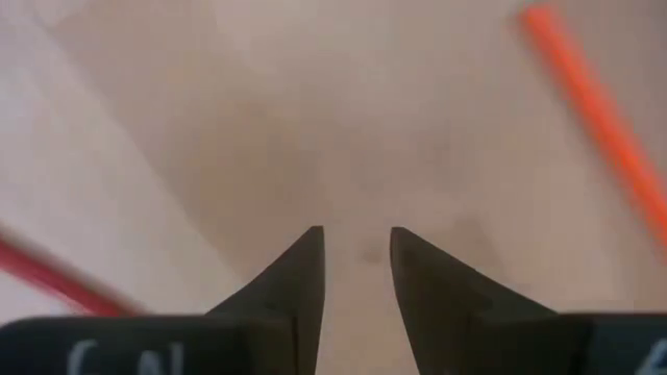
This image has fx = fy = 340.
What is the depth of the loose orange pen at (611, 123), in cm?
12.2
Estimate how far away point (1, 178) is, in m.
0.120
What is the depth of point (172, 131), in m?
0.120
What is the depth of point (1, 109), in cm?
11.4
